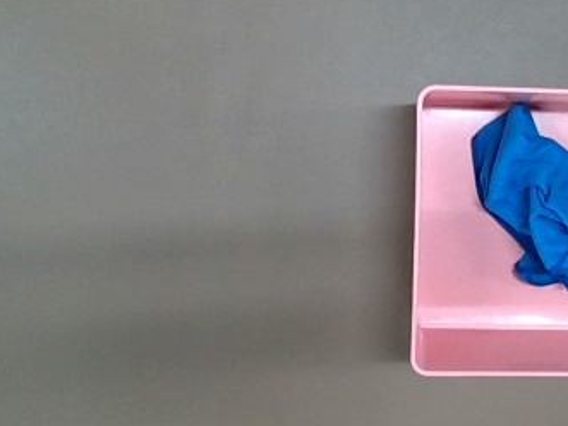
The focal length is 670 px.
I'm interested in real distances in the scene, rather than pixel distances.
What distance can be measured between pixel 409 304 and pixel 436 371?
100 mm

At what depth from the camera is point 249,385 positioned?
0.679 metres

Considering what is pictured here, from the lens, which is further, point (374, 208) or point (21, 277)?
point (21, 277)

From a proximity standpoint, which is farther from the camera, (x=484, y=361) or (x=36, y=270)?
(x=36, y=270)

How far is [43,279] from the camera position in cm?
69.3

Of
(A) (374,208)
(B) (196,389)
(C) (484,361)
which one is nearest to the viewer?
(C) (484,361)

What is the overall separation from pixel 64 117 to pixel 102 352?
23.4 cm

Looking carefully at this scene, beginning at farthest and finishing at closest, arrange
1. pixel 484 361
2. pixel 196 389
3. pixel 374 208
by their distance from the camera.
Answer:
pixel 196 389 > pixel 374 208 > pixel 484 361

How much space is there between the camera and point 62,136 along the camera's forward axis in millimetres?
671

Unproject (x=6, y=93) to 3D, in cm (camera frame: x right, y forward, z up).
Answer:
(-26.1, 67.3, 11.3)

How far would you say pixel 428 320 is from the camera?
2.120ft

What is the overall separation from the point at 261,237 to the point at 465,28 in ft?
0.916

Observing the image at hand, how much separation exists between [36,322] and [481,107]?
484 mm

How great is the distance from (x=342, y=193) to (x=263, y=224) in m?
0.082

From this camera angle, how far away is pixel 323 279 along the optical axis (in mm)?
655

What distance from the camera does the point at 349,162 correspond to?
63.6 cm

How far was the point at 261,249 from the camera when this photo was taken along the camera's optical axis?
25.94 inches

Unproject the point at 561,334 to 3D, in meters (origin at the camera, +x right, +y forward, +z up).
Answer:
(0.271, 0.618, -0.119)

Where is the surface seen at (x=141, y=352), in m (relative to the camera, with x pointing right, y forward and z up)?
(-0.139, 0.689, -0.140)

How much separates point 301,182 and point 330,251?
0.238 ft

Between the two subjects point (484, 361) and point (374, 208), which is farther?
point (374, 208)

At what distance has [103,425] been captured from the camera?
0.705 m

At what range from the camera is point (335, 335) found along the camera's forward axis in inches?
26.00
